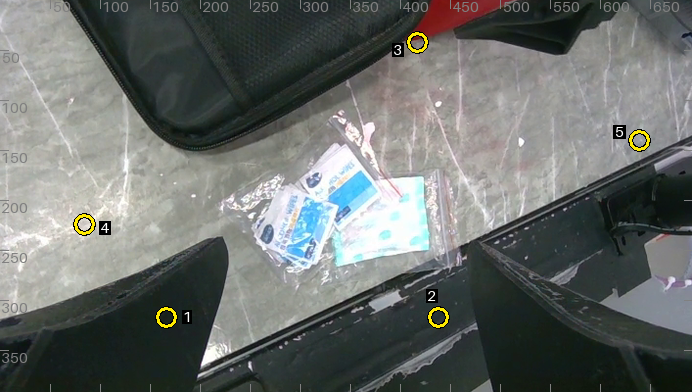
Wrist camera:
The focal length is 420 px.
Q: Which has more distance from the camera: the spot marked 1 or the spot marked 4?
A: spot marked 4
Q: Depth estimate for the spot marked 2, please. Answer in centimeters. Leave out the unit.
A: 37.8
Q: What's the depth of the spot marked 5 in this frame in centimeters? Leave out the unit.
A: 51.3
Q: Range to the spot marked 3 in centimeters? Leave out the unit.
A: 39.7
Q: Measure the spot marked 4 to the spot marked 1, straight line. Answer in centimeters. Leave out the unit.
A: 21.9
